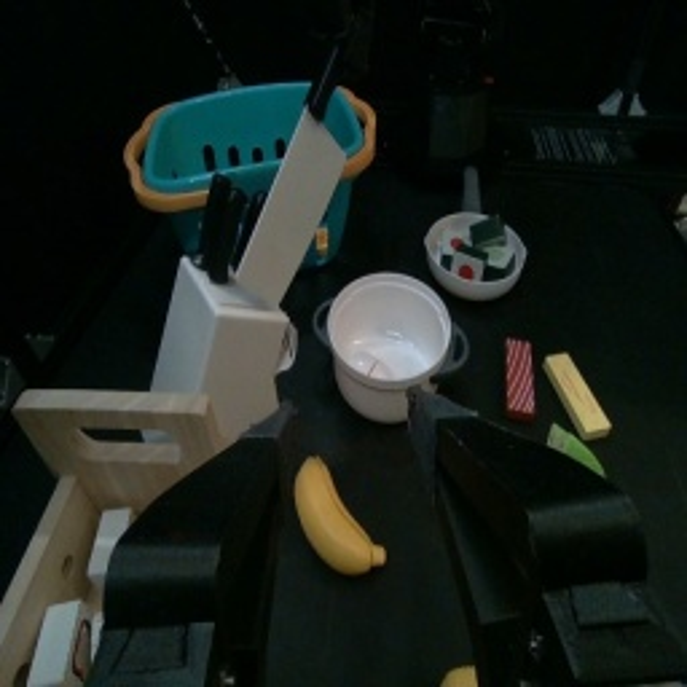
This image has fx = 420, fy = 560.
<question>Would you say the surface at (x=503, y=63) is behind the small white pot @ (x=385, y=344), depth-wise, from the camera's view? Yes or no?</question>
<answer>Yes</answer>
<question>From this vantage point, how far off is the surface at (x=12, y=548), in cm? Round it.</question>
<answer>Roughly 33 centimeters.</answer>
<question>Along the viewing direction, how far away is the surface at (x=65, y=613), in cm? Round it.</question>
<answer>Close to 25 centimeters.</answer>
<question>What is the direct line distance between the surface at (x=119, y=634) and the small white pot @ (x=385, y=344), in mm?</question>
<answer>Straight line: 368 millimeters.</answer>
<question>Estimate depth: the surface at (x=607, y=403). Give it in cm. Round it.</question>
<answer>39 centimeters, roughly.</answer>
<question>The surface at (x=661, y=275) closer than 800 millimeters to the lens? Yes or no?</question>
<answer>Yes</answer>
